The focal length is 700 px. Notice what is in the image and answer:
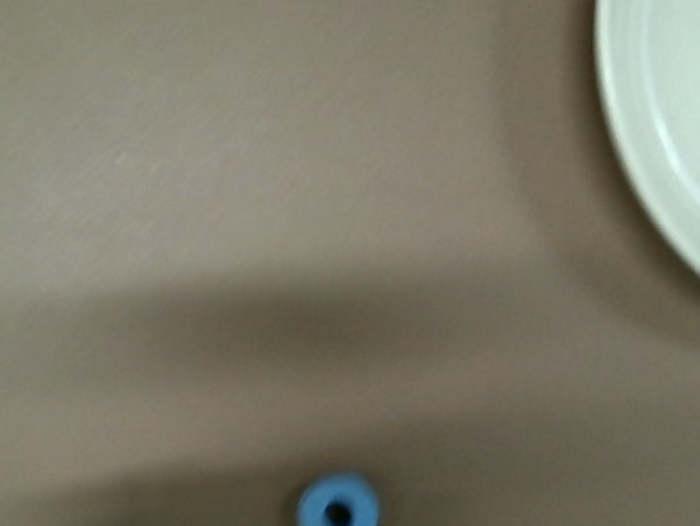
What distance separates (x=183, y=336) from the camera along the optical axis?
0.715 feet

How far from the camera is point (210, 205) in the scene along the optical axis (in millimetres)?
219

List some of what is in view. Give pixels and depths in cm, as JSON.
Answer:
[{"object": "beige plate", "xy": [652, 122], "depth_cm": 23.5}]

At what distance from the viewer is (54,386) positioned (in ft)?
0.691

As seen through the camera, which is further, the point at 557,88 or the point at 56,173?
the point at 557,88

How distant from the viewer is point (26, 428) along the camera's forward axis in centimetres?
20.9

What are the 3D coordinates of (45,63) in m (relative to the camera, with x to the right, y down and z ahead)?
(-0.094, -0.061, 0.209)

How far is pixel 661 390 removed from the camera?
249mm

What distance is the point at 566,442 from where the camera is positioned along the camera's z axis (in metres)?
0.243

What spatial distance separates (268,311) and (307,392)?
29 millimetres

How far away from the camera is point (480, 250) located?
0.773 ft

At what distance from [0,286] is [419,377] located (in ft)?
0.449

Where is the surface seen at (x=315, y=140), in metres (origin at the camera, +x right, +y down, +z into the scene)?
(-0.012, -0.039, 0.225)

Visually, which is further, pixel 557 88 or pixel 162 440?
pixel 557 88

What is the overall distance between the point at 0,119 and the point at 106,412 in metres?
0.096

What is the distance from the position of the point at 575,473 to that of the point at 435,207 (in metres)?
0.104

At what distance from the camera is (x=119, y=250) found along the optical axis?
0.701ft
